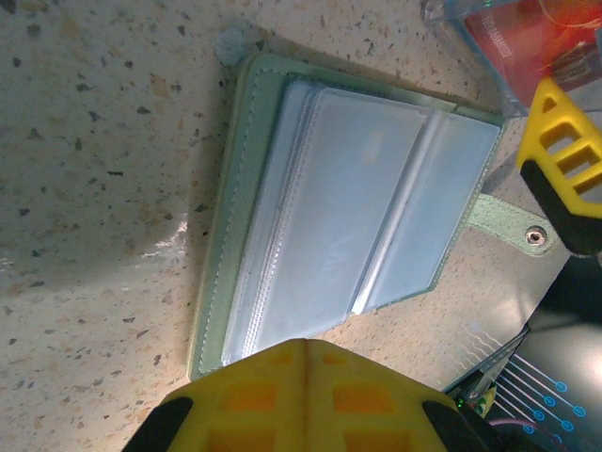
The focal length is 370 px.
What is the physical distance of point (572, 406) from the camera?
633 millimetres

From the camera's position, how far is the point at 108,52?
69 millimetres

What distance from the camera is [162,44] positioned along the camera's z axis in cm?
7.4

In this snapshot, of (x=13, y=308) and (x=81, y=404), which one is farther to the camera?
(x=81, y=404)

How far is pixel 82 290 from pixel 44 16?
5.9 cm

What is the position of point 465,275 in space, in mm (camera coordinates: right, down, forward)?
(124, 38, 275)

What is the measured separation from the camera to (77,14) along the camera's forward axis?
64 mm

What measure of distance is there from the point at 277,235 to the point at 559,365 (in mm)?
744

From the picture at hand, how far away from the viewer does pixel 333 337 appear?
18.6cm

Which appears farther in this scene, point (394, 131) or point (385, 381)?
point (394, 131)

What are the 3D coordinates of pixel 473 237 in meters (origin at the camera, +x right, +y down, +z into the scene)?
(0.117, 0.008, 0.246)

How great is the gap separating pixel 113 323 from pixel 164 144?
2.03 inches

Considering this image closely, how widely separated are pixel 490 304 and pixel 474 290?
8.5 cm

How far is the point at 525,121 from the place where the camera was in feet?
0.678

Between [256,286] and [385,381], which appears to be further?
[256,286]

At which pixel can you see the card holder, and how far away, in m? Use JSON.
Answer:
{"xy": [357, 217], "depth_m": 0.131}

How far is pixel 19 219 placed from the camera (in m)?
0.073

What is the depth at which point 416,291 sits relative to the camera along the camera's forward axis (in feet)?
0.674
